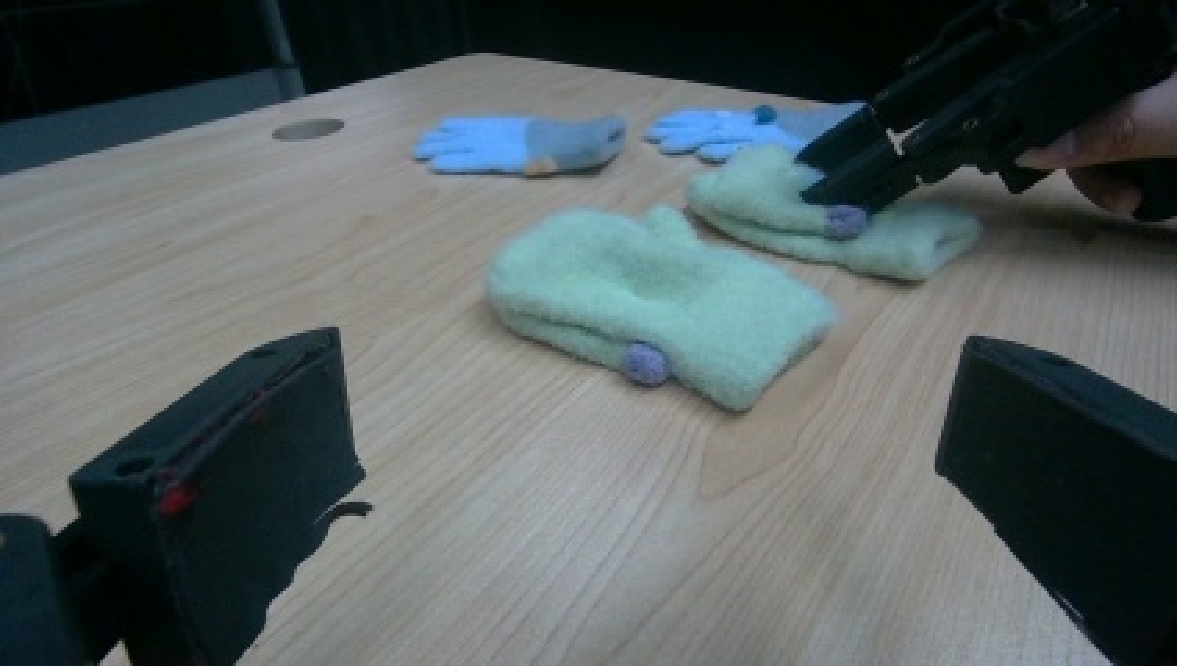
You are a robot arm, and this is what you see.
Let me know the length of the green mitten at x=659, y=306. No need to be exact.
4 inches.
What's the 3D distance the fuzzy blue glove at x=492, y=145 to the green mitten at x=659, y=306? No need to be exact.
8 inches.
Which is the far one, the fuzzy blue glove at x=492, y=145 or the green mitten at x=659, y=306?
The fuzzy blue glove.
